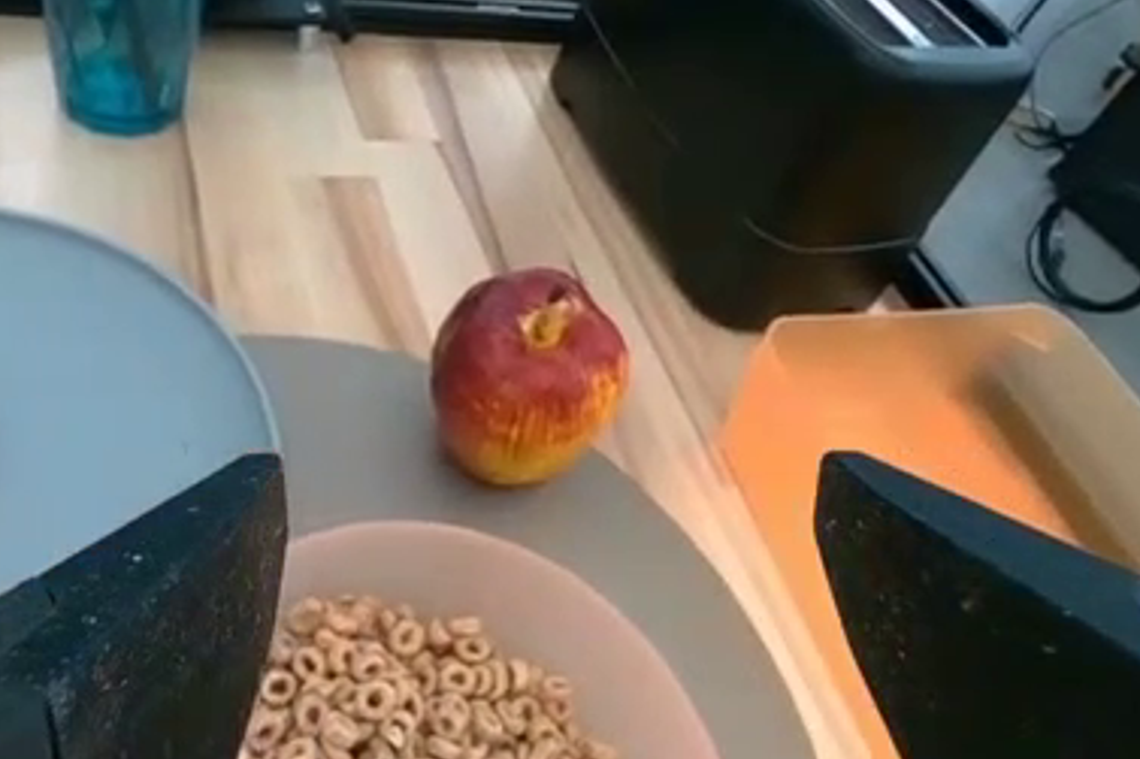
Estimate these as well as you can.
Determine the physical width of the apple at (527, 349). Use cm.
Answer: It's about 7.9 centimeters across.
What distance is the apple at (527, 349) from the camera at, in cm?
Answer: Approximately 35.4 centimeters.
